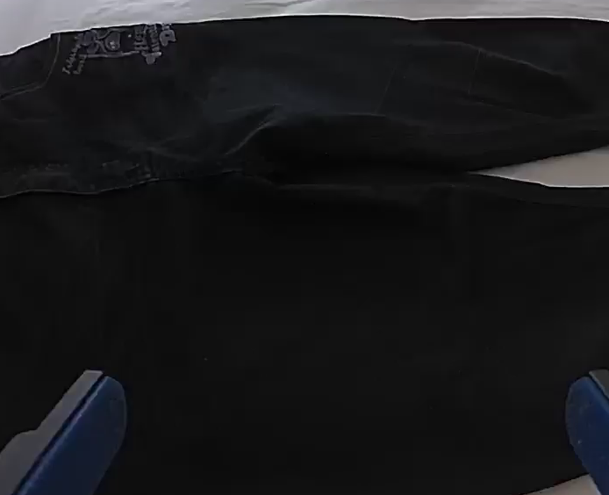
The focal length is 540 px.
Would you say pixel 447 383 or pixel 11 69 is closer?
pixel 447 383

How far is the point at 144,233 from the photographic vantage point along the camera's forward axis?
339 mm

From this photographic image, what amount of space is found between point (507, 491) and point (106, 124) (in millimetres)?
378

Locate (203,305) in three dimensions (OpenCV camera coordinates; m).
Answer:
(-0.060, 0.035, 0.317)

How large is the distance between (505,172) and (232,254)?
215mm

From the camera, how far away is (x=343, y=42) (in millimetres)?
474

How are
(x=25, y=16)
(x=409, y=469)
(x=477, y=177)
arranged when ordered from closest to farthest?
(x=409, y=469) → (x=477, y=177) → (x=25, y=16)

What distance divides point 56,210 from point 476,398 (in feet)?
0.977

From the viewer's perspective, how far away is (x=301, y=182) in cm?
35.5

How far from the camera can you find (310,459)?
276 millimetres

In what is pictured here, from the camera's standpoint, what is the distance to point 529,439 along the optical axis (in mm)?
280

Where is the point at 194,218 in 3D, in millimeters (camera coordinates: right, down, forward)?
(-71, -18, 344)

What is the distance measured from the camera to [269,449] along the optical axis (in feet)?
0.911

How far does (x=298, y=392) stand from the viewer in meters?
0.294

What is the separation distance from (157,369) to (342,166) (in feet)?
0.598

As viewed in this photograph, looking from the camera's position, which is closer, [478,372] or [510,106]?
[478,372]

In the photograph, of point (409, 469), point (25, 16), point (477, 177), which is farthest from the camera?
point (25, 16)

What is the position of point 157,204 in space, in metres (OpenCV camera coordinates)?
(-0.098, -0.027, 0.349)

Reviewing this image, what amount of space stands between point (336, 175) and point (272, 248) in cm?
7.0

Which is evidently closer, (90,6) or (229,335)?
(229,335)

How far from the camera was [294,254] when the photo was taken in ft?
1.101

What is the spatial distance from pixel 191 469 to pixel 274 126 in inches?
8.81

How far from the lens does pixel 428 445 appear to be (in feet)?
0.918
